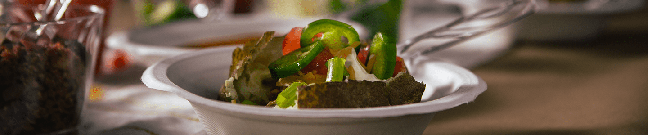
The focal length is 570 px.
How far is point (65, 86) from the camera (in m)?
0.35
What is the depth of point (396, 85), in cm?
27.6
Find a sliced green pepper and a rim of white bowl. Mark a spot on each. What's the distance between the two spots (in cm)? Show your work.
Sliced green pepper: pixel (330, 33), depth ≈ 29.9 cm
Rim of white bowl: pixel (382, 111), depth ≈ 23.4 cm
Offset across the image ≈ 4.2 cm
Depth offset = 29.9 − 23.4 = 6.5 cm
Total distance = √(offset across the image² + depth offset²) = √(4.2² + 6.5²) = 7.7 cm
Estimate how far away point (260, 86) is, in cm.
29.7
